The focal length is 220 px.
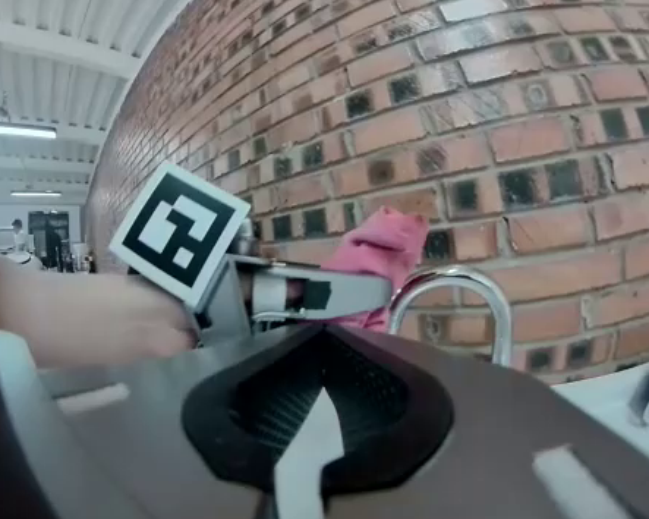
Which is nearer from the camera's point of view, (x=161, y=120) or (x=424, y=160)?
(x=424, y=160)

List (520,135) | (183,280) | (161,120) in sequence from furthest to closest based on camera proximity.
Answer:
(161,120) > (520,135) > (183,280)

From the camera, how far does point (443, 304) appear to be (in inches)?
11.78

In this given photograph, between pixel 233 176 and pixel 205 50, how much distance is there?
1.830 ft

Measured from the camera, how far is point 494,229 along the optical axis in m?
0.247

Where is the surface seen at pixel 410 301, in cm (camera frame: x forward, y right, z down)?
(23.6, 9.4, 4.7)

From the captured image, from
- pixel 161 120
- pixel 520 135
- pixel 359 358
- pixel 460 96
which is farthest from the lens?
pixel 161 120

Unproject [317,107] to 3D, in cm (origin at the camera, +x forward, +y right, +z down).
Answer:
(34.4, -1.4, -27.5)

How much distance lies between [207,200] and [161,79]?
1.288 meters

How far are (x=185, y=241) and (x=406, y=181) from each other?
0.287 m

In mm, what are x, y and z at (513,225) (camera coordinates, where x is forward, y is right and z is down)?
(233, 244, -35)

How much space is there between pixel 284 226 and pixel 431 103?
329 mm

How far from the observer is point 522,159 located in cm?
20.8

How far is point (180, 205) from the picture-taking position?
4.27 inches

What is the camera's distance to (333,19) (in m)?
0.283

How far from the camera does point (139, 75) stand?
99.4 cm

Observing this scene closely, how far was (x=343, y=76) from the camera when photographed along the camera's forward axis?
0.303m

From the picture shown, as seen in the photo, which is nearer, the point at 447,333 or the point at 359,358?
the point at 359,358

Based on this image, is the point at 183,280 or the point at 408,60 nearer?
the point at 183,280

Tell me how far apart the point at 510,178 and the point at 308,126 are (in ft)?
1.105

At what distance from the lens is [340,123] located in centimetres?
32.6

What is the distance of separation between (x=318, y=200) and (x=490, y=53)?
361 mm

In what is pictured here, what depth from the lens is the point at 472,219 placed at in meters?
0.259
